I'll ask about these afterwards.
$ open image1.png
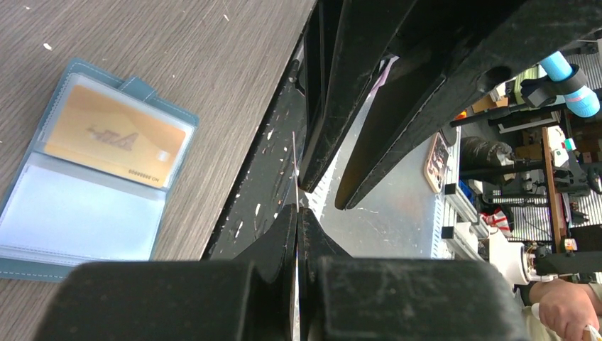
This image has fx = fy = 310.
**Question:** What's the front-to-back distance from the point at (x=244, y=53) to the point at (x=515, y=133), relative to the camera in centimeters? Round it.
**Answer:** The difference in camera distance, the point at (x=515, y=133) minus the point at (x=244, y=53), is 434 centimetres.

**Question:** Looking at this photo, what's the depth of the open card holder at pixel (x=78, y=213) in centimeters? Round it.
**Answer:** The range from the camera to the open card holder at pixel (x=78, y=213) is 22 centimetres.

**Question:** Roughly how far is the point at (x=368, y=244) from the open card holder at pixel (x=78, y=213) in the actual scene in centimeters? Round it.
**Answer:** Taking depth into account, the point at (x=368, y=244) and the open card holder at pixel (x=78, y=213) are 39 centimetres apart.

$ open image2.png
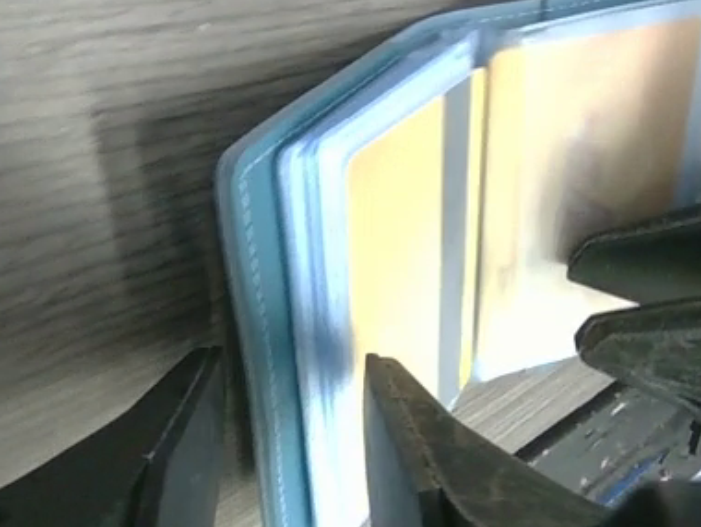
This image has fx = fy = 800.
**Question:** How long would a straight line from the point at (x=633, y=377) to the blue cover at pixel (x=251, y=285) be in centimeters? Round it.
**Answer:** The segment joining the point at (x=633, y=377) and the blue cover at pixel (x=251, y=285) has a length of 10 centimetres.

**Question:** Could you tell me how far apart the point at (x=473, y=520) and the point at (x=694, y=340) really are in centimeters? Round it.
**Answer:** The distance from the point at (x=473, y=520) to the point at (x=694, y=340) is 12 centimetres.

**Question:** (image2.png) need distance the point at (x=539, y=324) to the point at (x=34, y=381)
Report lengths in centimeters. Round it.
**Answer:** The point at (x=539, y=324) and the point at (x=34, y=381) sit about 13 centimetres from each other.

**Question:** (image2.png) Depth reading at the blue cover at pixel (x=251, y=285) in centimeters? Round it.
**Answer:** The distance from the camera to the blue cover at pixel (x=251, y=285) is 13 centimetres.

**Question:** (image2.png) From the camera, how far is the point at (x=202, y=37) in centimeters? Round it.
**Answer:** The distance between the lens and the point at (x=202, y=37) is 13 centimetres.

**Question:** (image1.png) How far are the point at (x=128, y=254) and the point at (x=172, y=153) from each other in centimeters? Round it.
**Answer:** Measured in 3D, the distance from the point at (x=128, y=254) to the point at (x=172, y=153) is 9 centimetres.

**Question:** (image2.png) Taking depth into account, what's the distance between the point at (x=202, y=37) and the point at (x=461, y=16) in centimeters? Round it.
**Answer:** Straight-line distance, the point at (x=202, y=37) to the point at (x=461, y=16): 6 centimetres.

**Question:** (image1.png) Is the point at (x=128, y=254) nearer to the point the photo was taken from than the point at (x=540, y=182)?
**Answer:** Yep.

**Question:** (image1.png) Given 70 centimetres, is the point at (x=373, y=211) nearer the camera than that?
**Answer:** Yep.

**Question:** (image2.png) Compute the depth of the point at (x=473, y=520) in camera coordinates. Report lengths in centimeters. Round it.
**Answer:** The picture puts the point at (x=473, y=520) at a depth of 7 centimetres.

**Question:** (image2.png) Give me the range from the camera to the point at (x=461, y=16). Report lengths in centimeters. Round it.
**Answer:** The depth of the point at (x=461, y=16) is 17 centimetres.

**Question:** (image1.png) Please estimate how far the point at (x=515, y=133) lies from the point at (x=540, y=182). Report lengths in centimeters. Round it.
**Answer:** The straight-line distance between the point at (x=515, y=133) and the point at (x=540, y=182) is 217 centimetres.

